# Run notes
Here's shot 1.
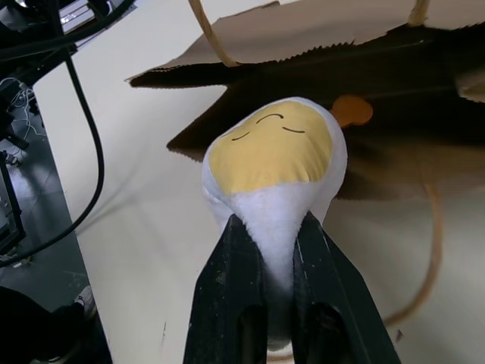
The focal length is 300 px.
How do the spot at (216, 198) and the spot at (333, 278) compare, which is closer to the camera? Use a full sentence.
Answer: Of the spot at (216, 198) and the spot at (333, 278), nearest the camera position is the spot at (333, 278).
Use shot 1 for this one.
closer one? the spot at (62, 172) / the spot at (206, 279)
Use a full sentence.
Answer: In the comparison between the spot at (62, 172) and the spot at (206, 279), the closer to the camera is the spot at (206, 279).
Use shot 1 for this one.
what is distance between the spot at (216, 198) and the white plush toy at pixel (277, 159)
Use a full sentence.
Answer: The distance of the spot at (216, 198) from the white plush toy at pixel (277, 159) is about 24 mm.
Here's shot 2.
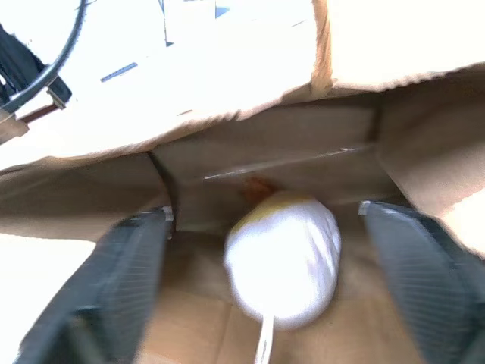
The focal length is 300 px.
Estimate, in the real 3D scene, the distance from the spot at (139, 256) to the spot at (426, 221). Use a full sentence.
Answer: The Euclidean distance from the spot at (139, 256) to the spot at (426, 221) measures 73 mm.
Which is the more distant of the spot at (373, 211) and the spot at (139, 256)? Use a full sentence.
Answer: Between the spot at (139, 256) and the spot at (373, 211), the one that lies farther from the camera is the spot at (373, 211).
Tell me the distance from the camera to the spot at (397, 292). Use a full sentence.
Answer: Looking through the camera, the spot at (397, 292) is about 83 mm away.
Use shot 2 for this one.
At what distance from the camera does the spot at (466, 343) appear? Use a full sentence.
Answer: The depth of the spot at (466, 343) is 60 mm.
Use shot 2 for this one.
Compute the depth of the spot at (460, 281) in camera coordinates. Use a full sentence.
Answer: The camera sees the spot at (460, 281) at a depth of 61 mm.
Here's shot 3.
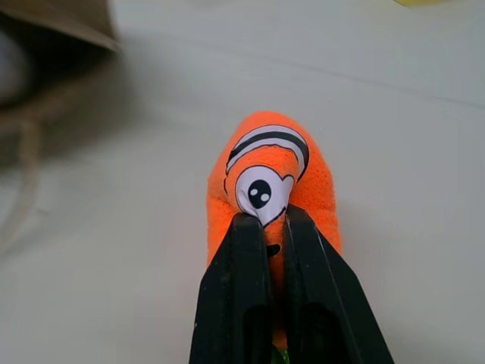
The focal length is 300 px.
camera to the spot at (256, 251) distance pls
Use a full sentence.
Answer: From the look of it, the spot at (256, 251) is 70 mm from the camera.
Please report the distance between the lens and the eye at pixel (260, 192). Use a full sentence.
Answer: The estimated depth of the eye at pixel (260, 192) from the camera is 87 mm.
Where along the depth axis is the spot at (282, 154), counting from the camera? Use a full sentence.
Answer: The spot at (282, 154) is at a depth of 93 mm.
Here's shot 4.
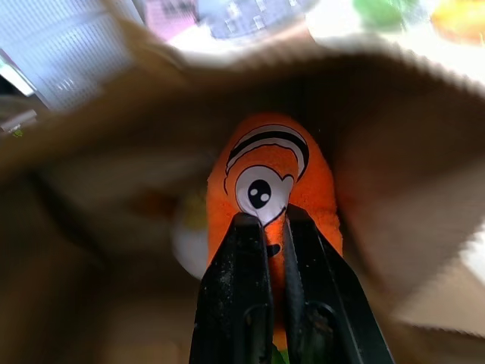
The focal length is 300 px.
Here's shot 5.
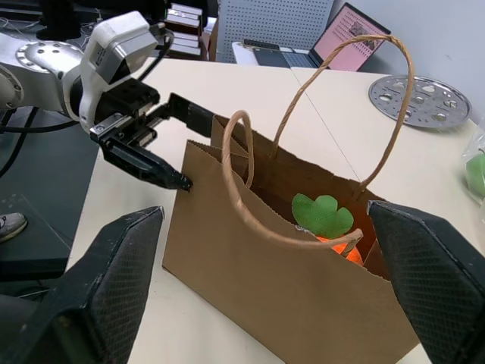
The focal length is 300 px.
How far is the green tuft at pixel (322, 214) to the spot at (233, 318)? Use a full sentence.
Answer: The vector from the green tuft at pixel (322, 214) to the spot at (233, 318) has a length of 134 mm.
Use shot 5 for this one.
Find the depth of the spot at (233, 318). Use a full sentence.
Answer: Seen from the camera, the spot at (233, 318) lies at a depth of 288 mm.
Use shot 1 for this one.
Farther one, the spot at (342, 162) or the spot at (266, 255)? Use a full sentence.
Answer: Checking the spot at (342, 162) against the spot at (266, 255), the farther from the camera turns out to be the spot at (342, 162).
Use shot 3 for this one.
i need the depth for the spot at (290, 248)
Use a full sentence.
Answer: The distance between the lens and the spot at (290, 248) is 72 mm.
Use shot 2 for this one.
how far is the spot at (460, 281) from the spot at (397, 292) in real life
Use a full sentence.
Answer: Going straight from the spot at (397, 292) to the spot at (460, 281) covers 24 mm.
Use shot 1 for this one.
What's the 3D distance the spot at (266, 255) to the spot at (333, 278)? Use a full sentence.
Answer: The real-world distance between the spot at (266, 255) and the spot at (333, 278) is approximately 15 mm.
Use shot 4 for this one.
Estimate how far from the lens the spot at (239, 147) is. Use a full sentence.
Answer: Along the camera's viewing axis, the spot at (239, 147) is 110 mm out.
